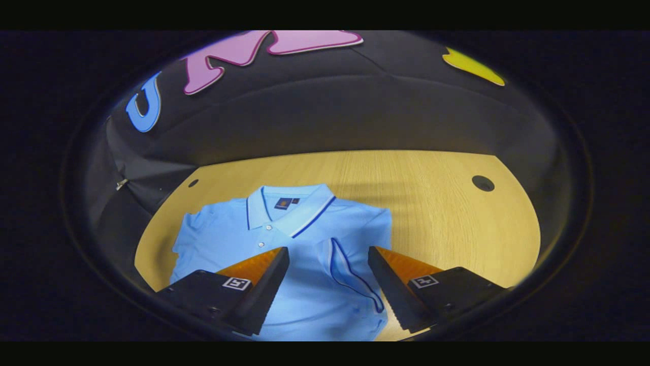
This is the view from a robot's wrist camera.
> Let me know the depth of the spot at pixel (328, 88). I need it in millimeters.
Close to 213 millimeters.
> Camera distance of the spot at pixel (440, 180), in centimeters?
Close to 25.5 centimeters.
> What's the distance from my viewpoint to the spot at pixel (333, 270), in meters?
It's roughly 0.176 meters from the lens.
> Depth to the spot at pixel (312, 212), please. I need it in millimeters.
The spot at pixel (312, 212) sits about 247 millimeters away.
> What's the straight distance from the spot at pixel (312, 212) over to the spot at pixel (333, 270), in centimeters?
About 11.0 centimeters, straight-line.
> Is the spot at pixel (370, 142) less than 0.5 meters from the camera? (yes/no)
Yes
